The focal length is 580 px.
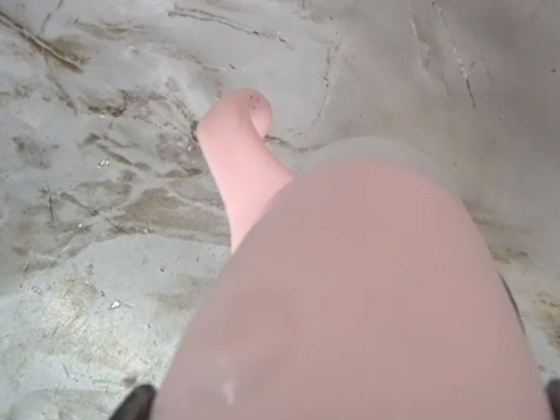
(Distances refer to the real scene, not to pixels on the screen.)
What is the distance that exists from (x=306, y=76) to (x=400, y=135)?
0.160 feet

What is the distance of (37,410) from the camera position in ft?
0.989

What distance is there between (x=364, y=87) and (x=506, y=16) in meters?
0.070

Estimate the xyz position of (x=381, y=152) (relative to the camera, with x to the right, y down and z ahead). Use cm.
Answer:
(4.6, -2.5, 25.6)

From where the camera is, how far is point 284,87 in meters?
0.258

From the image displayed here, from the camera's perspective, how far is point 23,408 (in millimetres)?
302

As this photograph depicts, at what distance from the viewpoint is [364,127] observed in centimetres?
25.5

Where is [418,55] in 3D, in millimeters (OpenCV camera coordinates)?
(61, -64, 246)

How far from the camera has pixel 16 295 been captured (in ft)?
0.963

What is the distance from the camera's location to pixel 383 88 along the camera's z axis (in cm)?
25.1

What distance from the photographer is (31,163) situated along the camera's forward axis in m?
0.282

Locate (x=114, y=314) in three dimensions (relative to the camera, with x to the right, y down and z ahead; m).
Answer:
(-0.072, 0.040, 0.288)

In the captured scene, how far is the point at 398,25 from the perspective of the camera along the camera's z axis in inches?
9.63

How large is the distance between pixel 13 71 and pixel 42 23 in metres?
0.024

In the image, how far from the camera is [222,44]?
259mm
